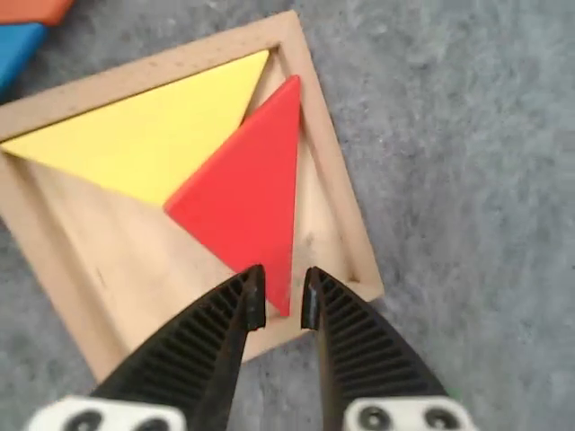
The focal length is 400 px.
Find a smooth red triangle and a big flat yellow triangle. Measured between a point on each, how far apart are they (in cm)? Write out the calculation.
Smooth red triangle: pixel (247, 197), depth ≈ 15.7 cm
Big flat yellow triangle: pixel (152, 134), depth ≈ 14.4 cm
Gap in the image plane ≈ 3.9 cm
Depth gap = 15.7 - 14.4 = 1.3 cm
Distance = sqrt(gap in the image plane^2 + depth gap^2) = sqrt(3.9^2 + 1.3^2) = 4.1 cm
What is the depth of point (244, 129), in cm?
15.0
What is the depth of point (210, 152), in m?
0.150
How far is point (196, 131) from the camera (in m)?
0.148
